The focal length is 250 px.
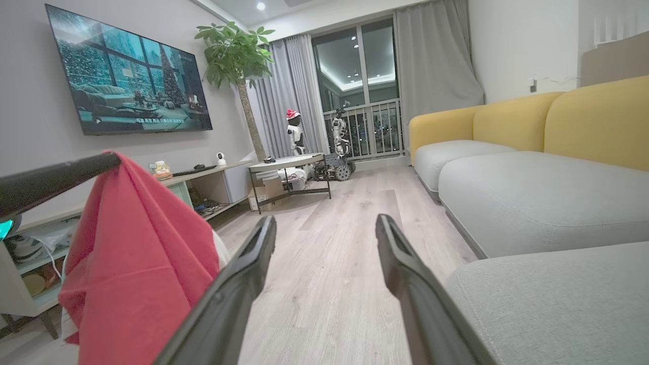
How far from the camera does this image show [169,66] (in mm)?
2176

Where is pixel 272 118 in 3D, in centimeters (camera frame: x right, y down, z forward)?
(-77.4, -98.2, 385.2)

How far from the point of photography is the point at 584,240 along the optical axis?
575 mm

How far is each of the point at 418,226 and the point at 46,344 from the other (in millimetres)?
1892

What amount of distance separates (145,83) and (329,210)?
178.0cm

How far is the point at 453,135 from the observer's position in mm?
2707

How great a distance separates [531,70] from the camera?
2090 mm

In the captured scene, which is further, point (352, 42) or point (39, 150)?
point (352, 42)

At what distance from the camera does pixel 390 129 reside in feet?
13.093

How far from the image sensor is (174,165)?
7.167ft

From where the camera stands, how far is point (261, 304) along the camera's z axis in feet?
3.491

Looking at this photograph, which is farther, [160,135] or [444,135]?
[444,135]

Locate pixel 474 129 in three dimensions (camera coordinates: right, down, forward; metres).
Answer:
(1.581, -0.561, 2.635)

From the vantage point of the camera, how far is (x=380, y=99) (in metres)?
3.985

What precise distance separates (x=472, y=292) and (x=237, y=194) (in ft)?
7.366

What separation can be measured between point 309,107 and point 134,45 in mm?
2382

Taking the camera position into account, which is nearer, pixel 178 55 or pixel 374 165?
pixel 178 55
